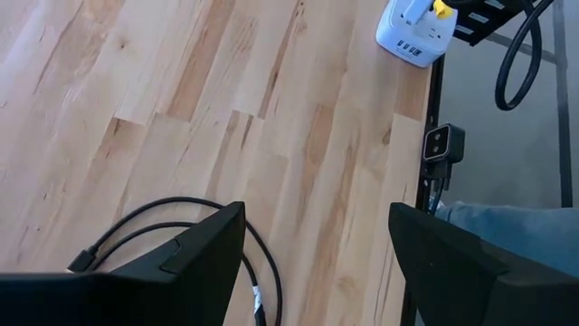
Looking through the camera, point (311, 100) is about 0.41 m away.
Between point (495, 59) and point (120, 15), the more distant from the lens is point (495, 59).
Relative to the camera, point (498, 175) sits at a depth of 1.42 m.
From the lens, point (518, 110) is about 1.54 m away.
Of point (536, 171) and point (335, 224), the one nearer the lens is point (335, 224).
